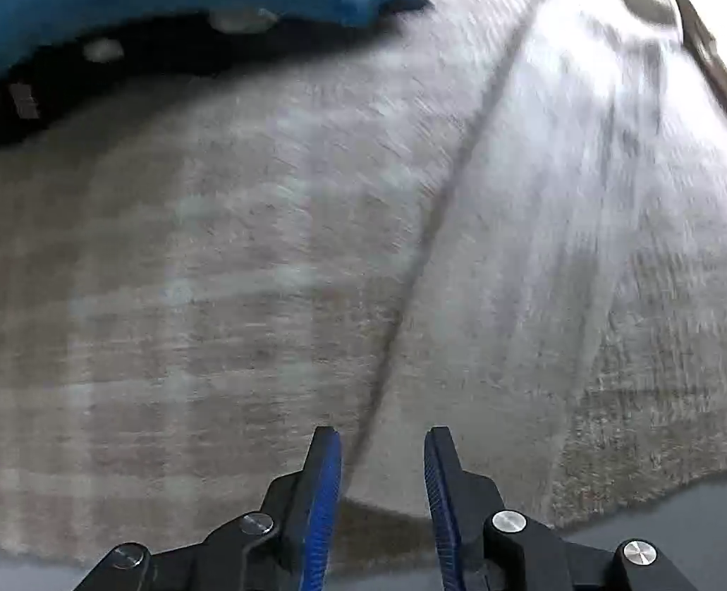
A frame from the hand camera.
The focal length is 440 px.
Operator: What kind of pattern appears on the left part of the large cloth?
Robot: It has a checked pattern of pale crossing bands.
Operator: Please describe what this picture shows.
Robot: The picture shows a two-fingered gripper above a fabric with a paler strip running along it, with a partly visible blue and black object in the upper left corner.
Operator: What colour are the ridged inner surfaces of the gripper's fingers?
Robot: The ridged inner surfaces are blue.
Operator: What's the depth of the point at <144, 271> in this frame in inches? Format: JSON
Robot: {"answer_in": 7.0}
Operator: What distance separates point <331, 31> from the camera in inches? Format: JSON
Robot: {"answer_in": 8.5}
